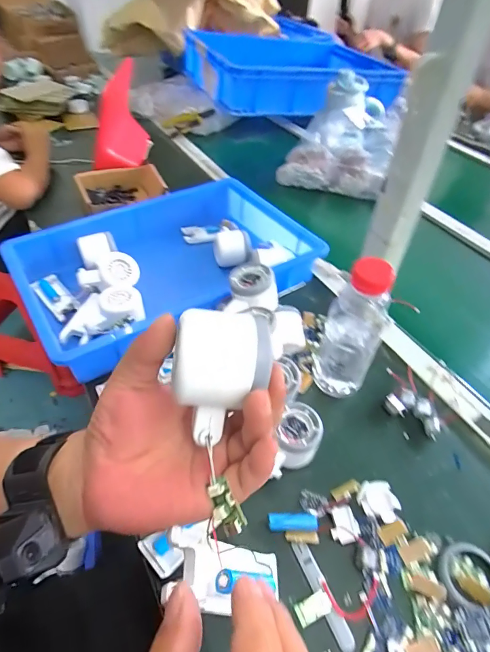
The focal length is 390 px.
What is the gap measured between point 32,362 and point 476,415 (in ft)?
4.402

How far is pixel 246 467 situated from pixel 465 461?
1.174 ft

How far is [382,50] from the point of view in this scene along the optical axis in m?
1.643

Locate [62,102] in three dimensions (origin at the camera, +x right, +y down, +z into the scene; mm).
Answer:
(-524, -643, 1108)

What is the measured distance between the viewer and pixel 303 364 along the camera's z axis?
0.537 meters

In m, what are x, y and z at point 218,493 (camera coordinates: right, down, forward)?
(-0.015, 0.098, 0.225)

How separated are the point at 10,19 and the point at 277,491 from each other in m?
1.609

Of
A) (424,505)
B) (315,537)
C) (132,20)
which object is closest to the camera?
(315,537)

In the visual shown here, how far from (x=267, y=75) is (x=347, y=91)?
253 mm

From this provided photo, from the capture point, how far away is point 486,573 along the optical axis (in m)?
0.372

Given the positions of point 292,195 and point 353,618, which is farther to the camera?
point 292,195

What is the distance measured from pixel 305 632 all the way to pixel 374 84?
1.341 metres

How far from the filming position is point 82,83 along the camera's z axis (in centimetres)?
124.9

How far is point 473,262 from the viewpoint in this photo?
0.769 meters

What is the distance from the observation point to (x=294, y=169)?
2.882ft

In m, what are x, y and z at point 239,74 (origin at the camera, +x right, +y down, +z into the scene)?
(-0.015, -0.652, 0.996)

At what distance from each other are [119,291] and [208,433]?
358mm

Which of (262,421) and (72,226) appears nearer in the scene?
(262,421)

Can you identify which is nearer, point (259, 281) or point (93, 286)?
point (259, 281)

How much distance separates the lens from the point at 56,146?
1006 mm

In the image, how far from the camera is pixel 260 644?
0.152m

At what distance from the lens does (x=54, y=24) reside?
134.4cm

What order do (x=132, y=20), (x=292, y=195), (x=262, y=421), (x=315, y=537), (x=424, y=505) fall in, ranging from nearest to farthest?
(x=262, y=421) → (x=315, y=537) → (x=424, y=505) → (x=292, y=195) → (x=132, y=20)
